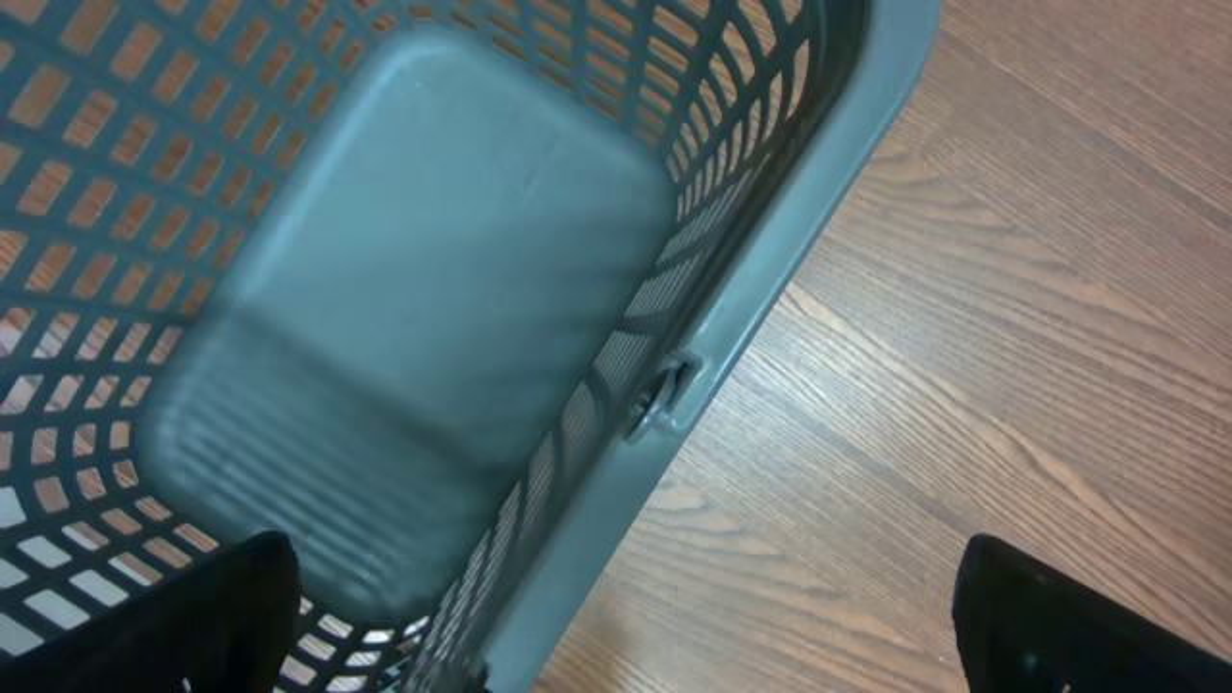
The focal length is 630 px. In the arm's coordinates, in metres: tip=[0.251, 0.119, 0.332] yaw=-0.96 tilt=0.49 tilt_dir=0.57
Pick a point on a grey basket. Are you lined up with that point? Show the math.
Grey basket: at (409, 233)
Spot straight below the gripper: (608, 486)
Offset right in the image ≈ -0.132 m
Offset up in the image ≈ 0.120 m
Image right, in the arm's axes = (cos(yaw), sin(yaw)) = (cos(-0.96), sin(-0.96)) = (0.574, -0.819)
Image up, in the arm's axes = (-sin(yaw), cos(yaw)) = (0.819, 0.574)
Move = offset right × image right + offset up × image up = -0.132 × (0.574, -0.819) + 0.120 × (0.819, 0.574) = (0.023, 0.177) m
Goal = tip + move = (0.251, 0.119) + (0.023, 0.177) = (0.274, 0.296) m
Length of the move = √(0.023² + 0.177²) = 0.178 m
Lined up (within 0.02 m)? 0.178 ≥ 0.02, so no
